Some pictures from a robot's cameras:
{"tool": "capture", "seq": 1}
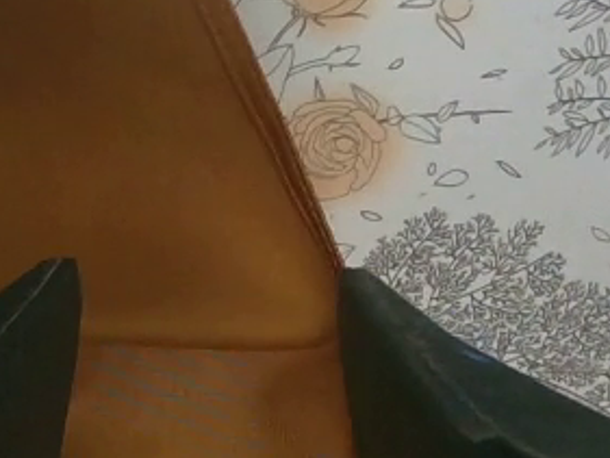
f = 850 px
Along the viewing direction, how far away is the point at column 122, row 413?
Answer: 21.1 centimeters.
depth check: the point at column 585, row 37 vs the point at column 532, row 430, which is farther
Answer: The point at column 585, row 37.
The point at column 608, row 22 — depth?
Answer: 20.8 centimeters.
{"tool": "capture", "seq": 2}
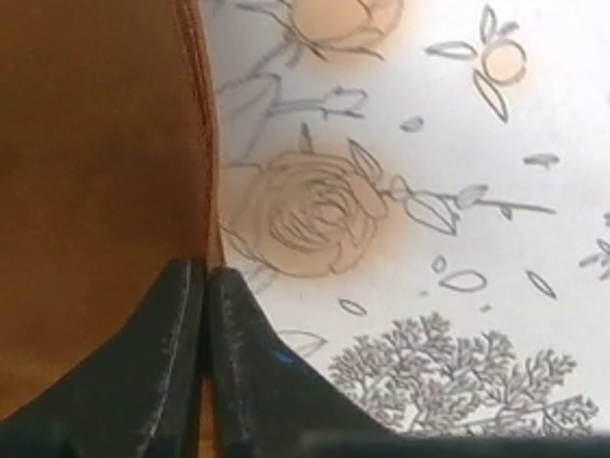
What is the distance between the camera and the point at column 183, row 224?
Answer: 15.5 centimeters.
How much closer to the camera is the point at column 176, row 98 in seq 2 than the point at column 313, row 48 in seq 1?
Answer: 4.6 centimeters.
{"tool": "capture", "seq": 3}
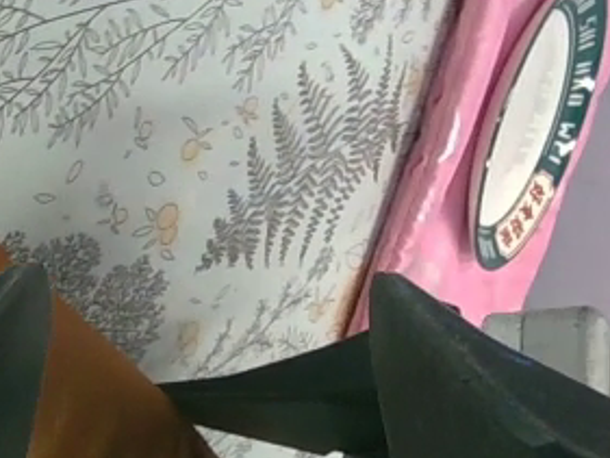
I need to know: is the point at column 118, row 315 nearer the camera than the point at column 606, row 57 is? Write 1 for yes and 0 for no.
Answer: 1
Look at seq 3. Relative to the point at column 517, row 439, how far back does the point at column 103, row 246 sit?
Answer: 18.4 centimeters.
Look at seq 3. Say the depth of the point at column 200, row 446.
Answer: 29.2 centimeters.
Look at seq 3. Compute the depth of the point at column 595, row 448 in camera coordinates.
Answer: 7.7 centimeters.
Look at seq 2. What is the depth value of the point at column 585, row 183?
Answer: 16.3 centimeters.
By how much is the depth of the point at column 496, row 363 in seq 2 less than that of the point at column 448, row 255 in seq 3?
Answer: 35.0 centimeters.
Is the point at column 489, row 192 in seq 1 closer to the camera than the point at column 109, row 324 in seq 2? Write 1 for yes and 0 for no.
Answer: 0
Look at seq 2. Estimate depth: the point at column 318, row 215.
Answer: 16.1 centimeters.
